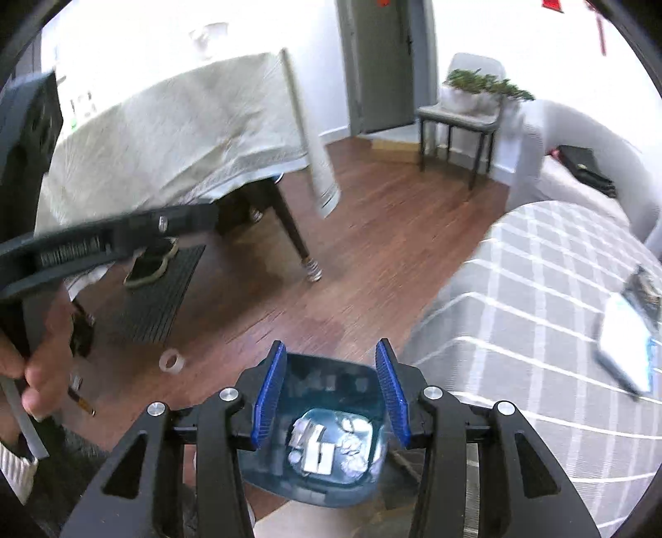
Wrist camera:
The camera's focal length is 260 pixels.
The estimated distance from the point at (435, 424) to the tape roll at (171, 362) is 0.902 meters.
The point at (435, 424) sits 0.060 meters from the camera.
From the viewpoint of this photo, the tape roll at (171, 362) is 0.711 meters away.
